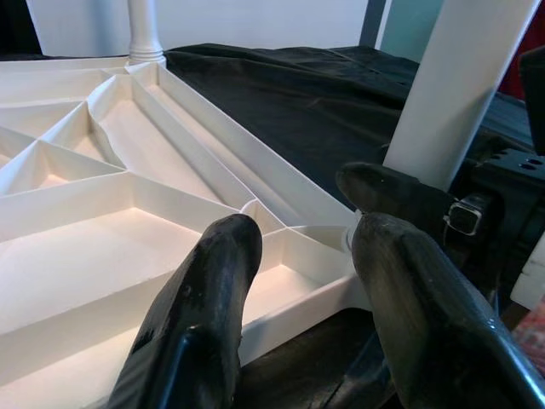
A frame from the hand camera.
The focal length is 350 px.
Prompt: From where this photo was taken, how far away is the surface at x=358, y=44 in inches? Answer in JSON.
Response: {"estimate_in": 36.8}

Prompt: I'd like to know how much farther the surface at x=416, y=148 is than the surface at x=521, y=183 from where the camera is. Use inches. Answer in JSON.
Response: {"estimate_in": 1.5}

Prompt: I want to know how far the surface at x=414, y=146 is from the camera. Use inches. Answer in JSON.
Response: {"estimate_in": 7.0}

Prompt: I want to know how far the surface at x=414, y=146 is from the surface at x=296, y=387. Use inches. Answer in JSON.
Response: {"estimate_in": 5.3}

